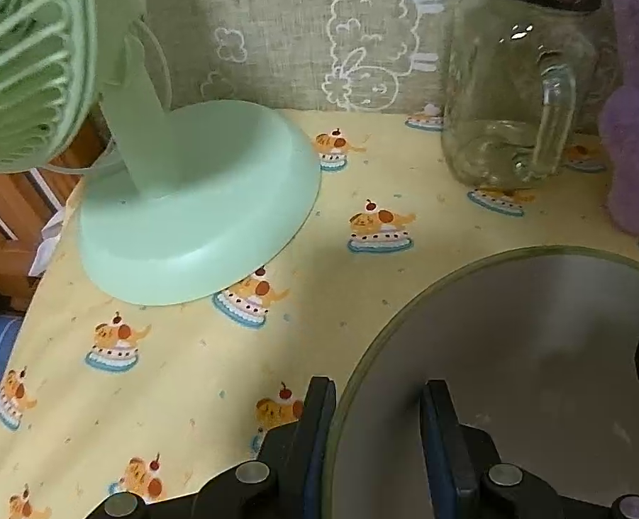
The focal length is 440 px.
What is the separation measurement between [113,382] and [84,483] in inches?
2.27

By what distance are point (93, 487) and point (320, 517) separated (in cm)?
16.0

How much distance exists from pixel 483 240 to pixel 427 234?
32mm

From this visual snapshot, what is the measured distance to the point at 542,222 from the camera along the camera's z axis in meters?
0.24

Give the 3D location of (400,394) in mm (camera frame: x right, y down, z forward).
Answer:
(20, 34, 104)

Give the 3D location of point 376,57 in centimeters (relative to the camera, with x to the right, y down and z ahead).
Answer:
(3.7, -14.5, 28.7)

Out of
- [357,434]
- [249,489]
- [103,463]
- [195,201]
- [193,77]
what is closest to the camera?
[249,489]

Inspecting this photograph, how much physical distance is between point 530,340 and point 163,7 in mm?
320

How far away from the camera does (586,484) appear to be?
111mm

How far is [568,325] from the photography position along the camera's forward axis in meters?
0.11

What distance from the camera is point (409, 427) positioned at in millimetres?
107

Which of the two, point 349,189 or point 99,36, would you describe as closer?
point 99,36

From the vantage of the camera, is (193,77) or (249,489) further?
(193,77)

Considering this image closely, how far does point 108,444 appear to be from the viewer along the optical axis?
189 mm

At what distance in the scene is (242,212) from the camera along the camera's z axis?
244 mm

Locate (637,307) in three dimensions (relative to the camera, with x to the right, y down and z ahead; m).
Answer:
(0.091, 0.013, 0.101)

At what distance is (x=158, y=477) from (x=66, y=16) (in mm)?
187

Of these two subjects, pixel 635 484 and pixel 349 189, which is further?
pixel 349 189

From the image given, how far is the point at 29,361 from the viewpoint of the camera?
8.70 inches

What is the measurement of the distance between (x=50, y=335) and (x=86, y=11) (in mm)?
207

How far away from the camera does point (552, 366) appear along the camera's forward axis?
0.384 ft

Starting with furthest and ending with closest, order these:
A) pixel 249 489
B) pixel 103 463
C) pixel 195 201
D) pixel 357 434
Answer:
pixel 195 201 > pixel 103 463 > pixel 357 434 > pixel 249 489

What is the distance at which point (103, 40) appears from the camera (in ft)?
0.34
